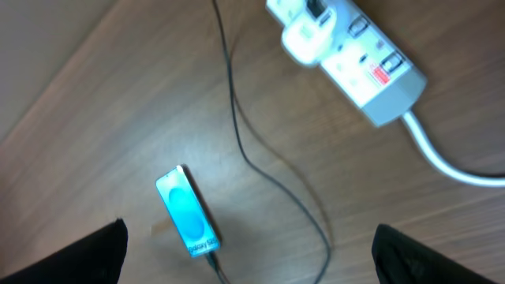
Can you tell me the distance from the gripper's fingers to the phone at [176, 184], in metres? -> 0.355 m.
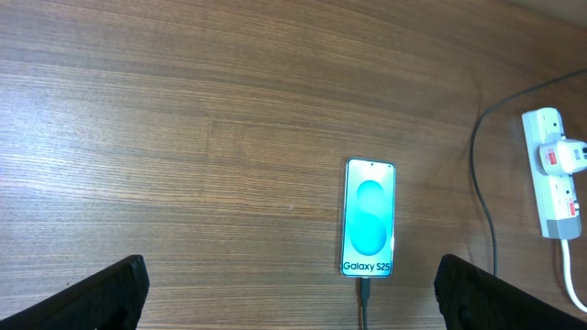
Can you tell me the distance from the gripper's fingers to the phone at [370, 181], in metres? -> 0.304 m.
